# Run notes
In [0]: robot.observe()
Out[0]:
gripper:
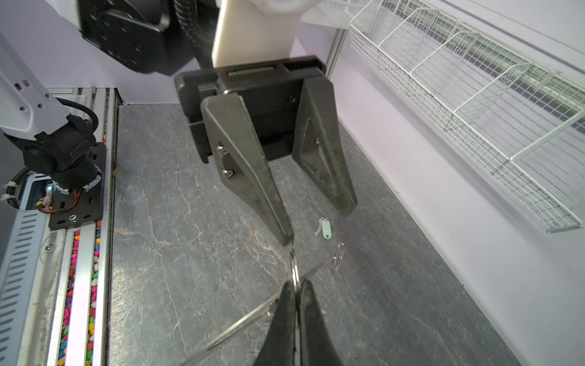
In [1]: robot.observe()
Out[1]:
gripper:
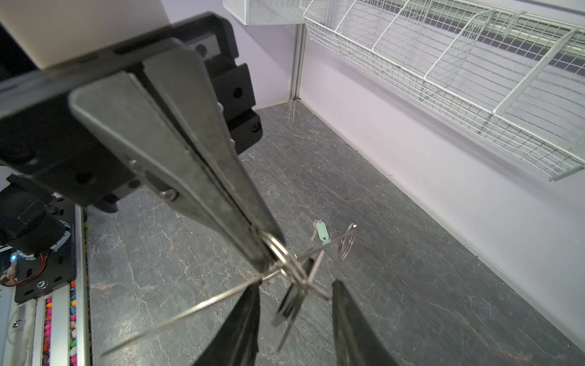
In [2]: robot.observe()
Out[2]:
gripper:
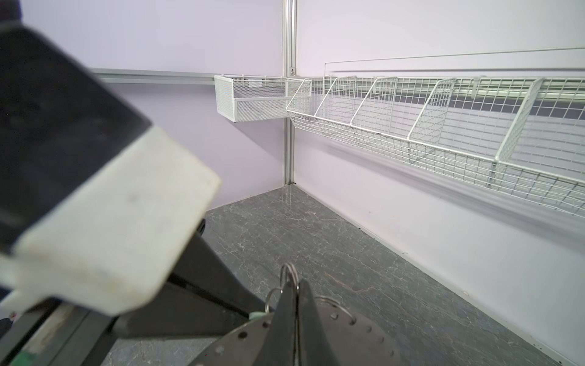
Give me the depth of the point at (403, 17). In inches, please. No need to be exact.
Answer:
Roughly 17 inches.
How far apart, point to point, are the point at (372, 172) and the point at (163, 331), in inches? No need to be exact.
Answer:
It's about 23 inches.
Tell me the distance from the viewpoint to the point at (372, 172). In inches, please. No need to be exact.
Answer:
Roughly 23 inches from the viewpoint.
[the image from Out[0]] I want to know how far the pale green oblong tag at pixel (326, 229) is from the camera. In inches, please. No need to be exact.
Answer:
I'd say 20 inches.
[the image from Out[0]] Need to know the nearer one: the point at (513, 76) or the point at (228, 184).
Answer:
It looks like the point at (228, 184) is nearer.
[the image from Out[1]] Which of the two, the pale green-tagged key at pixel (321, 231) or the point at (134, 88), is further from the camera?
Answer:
It would be the pale green-tagged key at pixel (321, 231).
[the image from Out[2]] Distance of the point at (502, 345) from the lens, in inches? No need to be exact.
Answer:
About 14 inches from the camera.
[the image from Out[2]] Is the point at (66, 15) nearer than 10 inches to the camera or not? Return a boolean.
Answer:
False
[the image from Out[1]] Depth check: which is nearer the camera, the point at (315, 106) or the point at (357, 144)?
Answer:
That would be the point at (357, 144).
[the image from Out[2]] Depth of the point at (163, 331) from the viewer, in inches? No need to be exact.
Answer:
Approximately 3 inches.
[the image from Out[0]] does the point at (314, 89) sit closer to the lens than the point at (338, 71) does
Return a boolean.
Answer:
True
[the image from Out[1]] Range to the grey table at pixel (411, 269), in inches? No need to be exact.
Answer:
About 18 inches.
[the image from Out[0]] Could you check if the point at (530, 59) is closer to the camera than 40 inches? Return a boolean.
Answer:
True
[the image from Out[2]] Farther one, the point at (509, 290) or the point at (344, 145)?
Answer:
I'd go with the point at (344, 145).
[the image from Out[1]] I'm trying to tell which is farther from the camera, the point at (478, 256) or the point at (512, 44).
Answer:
The point at (478, 256) is further.
